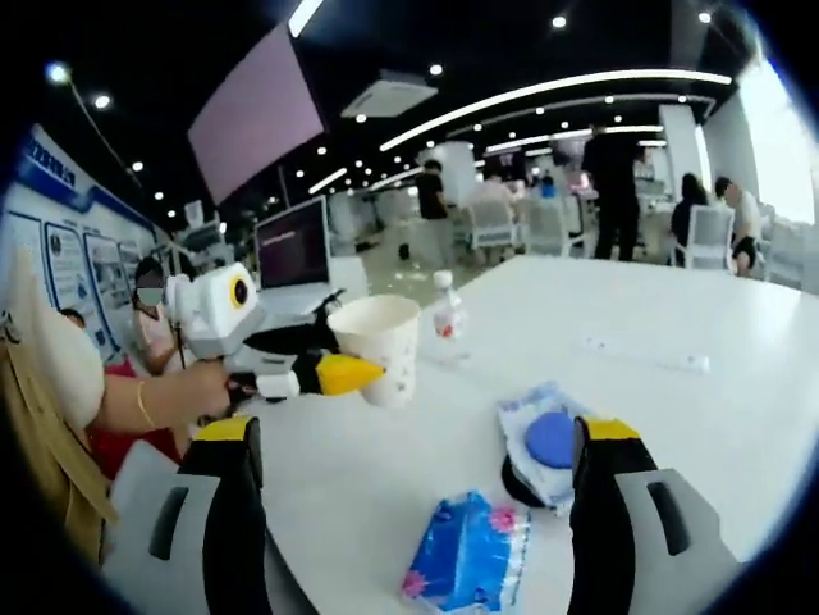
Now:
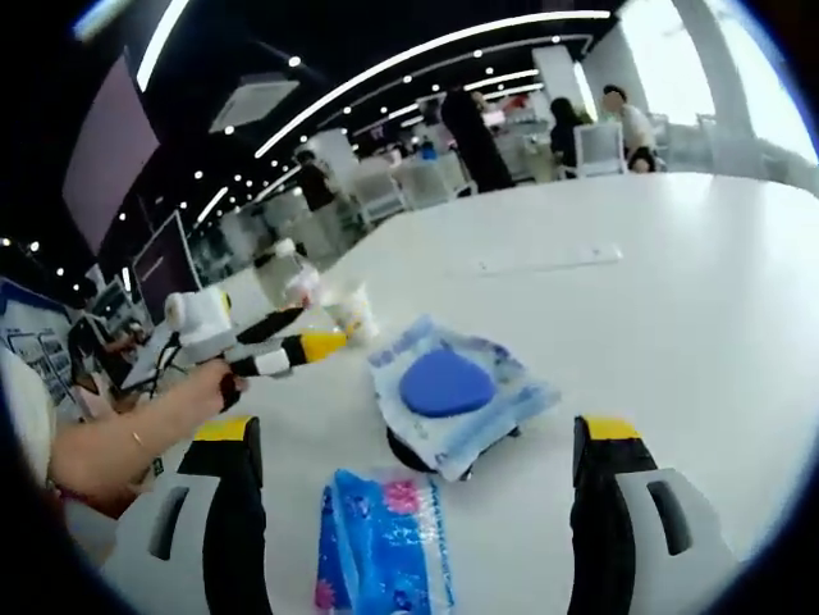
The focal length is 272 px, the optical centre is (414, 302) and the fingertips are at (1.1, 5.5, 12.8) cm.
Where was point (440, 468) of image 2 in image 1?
[556, 507]
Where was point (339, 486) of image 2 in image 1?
[471, 504]
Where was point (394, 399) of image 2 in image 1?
[520, 443]
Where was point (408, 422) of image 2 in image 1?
[530, 465]
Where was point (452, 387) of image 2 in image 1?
[566, 447]
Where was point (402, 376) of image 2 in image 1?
[527, 426]
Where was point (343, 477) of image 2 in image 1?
[474, 497]
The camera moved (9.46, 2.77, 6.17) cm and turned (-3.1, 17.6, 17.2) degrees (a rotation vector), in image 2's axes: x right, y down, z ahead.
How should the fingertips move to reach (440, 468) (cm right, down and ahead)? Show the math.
Match in image 1: (556, 507)
Lens distortion: too large to triangulate
Depth by eye: about 14.7 cm
Right of the camera: about 1.6 cm
Down from the camera: about 10.4 cm
Offset = (right, down, depth) - fingertips = (1.6, 10.4, 14.7) - (1.1, 5.5, 12.8) = (0.5, 4.9, 1.9) cm
If I closed now, would that point be between the fingertips? no
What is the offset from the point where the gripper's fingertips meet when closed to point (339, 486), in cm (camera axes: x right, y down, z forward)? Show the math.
Match in image 1: (471, 504)
Lens distortion: too large to triangulate
Depth by eye: about 16.1 cm
Right of the camera: about -5.5 cm
Down from the camera: about 13.5 cm
Offset = (right, down, depth) - fingertips = (-5.5, 13.5, 16.1) - (1.1, 5.5, 12.8) = (-6.6, 8.0, 3.3) cm
If I closed now, would that point be between the fingertips? no
